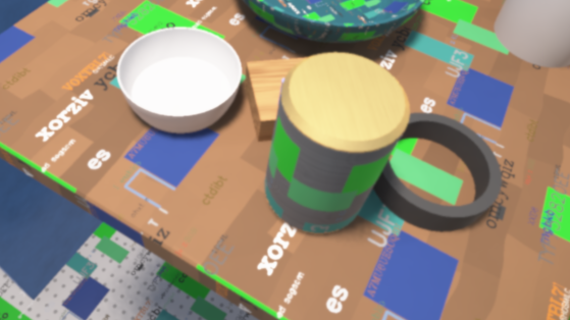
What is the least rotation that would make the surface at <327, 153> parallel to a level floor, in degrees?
90
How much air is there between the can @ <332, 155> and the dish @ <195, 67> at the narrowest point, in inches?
2.1
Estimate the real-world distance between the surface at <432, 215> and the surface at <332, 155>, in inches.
4.6
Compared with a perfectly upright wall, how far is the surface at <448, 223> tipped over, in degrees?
0
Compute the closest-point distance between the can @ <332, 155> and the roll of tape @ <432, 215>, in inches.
0.4
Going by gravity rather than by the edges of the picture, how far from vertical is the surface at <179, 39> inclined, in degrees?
10
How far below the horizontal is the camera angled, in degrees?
56
